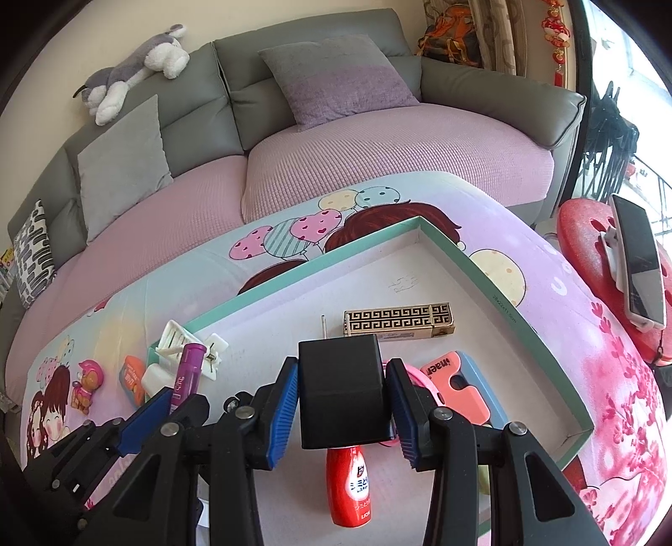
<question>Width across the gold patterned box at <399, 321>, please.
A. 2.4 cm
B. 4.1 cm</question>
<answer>A.</answer>
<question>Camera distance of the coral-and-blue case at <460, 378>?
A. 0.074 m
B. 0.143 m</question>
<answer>B.</answer>
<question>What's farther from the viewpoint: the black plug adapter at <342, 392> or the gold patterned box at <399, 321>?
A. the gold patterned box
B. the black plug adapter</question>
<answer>A.</answer>
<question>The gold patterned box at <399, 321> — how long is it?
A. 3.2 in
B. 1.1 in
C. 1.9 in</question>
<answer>A.</answer>
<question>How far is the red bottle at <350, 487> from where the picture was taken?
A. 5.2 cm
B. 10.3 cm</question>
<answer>B.</answer>
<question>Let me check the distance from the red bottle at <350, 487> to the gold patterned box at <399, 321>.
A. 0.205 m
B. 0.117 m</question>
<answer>B.</answer>
